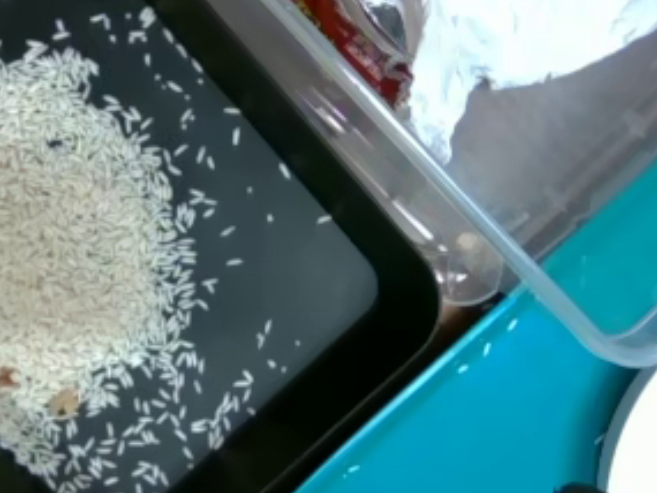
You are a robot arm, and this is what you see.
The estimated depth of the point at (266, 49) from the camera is eleven inches.
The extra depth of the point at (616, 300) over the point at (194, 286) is two inches.
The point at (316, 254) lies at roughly thirteen inches from the camera.
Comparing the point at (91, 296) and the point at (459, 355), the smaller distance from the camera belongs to the point at (91, 296).
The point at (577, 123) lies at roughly fourteen inches from the camera.
